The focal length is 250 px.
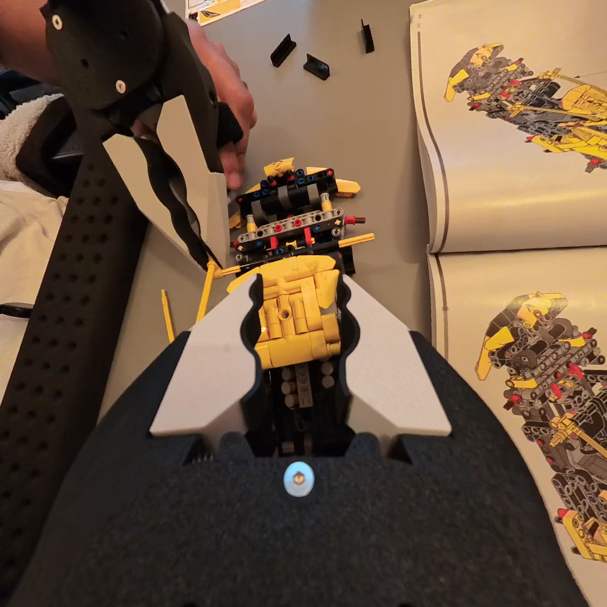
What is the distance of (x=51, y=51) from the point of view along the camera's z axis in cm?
14.3

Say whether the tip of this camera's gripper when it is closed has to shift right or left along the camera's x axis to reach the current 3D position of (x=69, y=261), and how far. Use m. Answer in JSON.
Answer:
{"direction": "left", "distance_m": 0.236}

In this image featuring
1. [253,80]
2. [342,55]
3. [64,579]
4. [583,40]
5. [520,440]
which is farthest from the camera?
[253,80]

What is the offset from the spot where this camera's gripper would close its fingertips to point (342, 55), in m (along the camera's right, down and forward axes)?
(0.041, -0.237, 0.107)

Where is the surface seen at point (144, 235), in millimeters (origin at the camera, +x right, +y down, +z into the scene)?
(-169, -73, 270)

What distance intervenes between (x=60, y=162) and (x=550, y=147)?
1.815 ft

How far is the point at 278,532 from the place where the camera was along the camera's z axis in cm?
4.3

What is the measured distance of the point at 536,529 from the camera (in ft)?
0.152

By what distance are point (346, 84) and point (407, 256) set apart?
190 millimetres

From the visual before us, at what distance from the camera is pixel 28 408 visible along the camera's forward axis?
230mm

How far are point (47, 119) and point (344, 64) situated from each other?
42.4cm

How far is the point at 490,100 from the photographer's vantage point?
0.670 ft

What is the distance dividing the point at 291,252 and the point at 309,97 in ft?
0.620

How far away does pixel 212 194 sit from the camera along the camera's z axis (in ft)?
0.530

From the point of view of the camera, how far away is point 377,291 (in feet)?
0.659

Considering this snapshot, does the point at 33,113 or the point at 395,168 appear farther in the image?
the point at 33,113

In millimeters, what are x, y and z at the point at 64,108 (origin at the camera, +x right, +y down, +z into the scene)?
(-341, -279, 364)

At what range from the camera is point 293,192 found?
20.9 cm

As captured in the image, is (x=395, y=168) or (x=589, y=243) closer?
(x=589, y=243)

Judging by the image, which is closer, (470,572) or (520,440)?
(470,572)

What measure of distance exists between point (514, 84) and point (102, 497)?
1.104 ft

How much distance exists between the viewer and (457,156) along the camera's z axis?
0.174 m

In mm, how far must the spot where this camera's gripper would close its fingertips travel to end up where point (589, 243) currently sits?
181

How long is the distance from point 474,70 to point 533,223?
16.3 cm

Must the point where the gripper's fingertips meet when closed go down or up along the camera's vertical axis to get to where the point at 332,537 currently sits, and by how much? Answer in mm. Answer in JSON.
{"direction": "down", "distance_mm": 54}

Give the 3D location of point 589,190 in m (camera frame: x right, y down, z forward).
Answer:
(0.163, -0.064, 0.145)

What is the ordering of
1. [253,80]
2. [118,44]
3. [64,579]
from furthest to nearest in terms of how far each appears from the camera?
1. [253,80]
2. [118,44]
3. [64,579]
